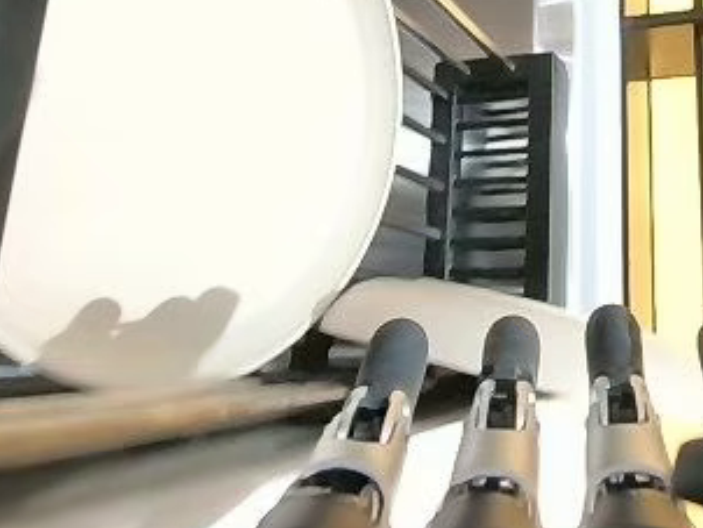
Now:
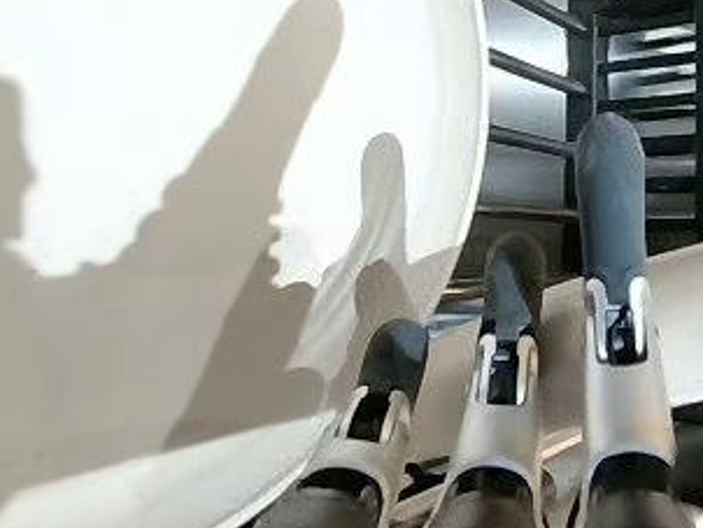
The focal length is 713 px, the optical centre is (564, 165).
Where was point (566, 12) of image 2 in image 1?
[433, 82]
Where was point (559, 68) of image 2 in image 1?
[427, 122]
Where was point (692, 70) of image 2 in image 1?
[525, 131]
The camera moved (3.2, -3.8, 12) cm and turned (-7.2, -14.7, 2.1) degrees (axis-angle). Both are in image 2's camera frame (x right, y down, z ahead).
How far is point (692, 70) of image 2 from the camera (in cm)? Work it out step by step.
In image 1: (525, 131)
Lens distortion: small
With the camera's turn undone = (525, 131) rotated by (7.2, 14.7, -2.1) degrees = (708, 36)
Shift in y = 36 - 70 = -34 px
Pixels from centre = 36 - 165 = -129 px
Depth = (focal length · move down - pixels from centre · move ahead) / shift = (713 · (-3.8) - (-129) · 12) / (-34) = (-2709.4 - (-1548)) / (-34) = -1161.4 / (-34) = 34.2 cm
